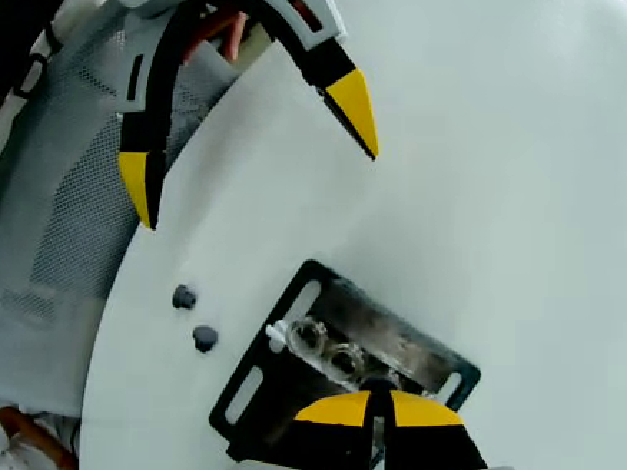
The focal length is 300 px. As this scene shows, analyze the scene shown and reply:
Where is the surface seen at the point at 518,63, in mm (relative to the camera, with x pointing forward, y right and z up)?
(203, 182, 167)

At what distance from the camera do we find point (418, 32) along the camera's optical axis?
9.22 inches

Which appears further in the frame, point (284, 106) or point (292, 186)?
point (284, 106)

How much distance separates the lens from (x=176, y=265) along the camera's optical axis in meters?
0.234

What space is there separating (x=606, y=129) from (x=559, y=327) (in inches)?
7.65

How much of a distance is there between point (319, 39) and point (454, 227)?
145mm

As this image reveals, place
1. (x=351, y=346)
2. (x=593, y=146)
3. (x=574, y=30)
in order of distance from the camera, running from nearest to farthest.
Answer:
1. (x=351, y=346)
2. (x=593, y=146)
3. (x=574, y=30)

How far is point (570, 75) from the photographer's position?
7.40 inches

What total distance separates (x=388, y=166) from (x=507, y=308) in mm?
130

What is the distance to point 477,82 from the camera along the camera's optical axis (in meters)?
0.208

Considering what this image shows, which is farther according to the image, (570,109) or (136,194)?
(570,109)

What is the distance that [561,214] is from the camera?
16.8 centimetres

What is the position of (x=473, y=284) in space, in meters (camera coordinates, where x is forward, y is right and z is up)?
(0.176, 0.103, -0.032)

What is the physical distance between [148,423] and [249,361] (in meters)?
0.143

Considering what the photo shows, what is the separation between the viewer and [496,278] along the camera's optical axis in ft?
0.567

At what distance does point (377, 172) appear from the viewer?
20.9 centimetres

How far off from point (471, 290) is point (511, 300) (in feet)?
0.099

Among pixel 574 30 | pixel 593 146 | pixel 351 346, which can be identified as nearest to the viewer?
pixel 351 346

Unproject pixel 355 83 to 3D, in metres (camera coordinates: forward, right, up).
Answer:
(0.143, 0.019, 0.079)

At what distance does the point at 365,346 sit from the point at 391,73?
0.705 feet

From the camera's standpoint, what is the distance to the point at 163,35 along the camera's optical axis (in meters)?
0.120

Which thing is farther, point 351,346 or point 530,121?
point 530,121

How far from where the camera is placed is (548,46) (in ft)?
0.656
